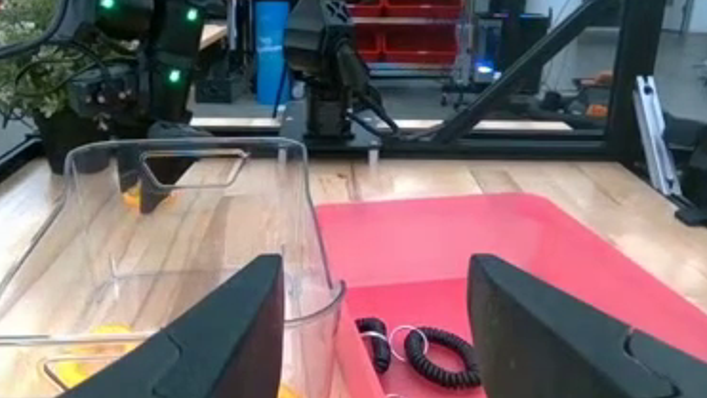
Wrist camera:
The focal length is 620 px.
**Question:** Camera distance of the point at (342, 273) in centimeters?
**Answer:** 47.4

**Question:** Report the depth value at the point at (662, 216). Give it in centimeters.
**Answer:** 63.8

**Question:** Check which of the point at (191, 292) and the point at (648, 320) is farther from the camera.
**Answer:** point at (191, 292)

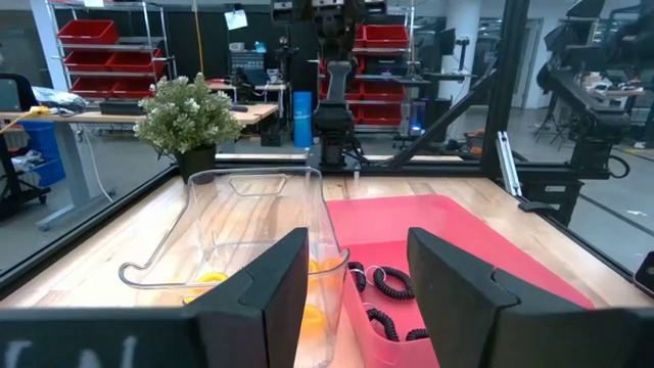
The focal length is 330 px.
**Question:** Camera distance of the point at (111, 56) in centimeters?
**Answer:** 363.7

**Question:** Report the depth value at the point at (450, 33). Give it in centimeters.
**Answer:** 360.8

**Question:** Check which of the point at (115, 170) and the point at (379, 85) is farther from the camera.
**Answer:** point at (379, 85)

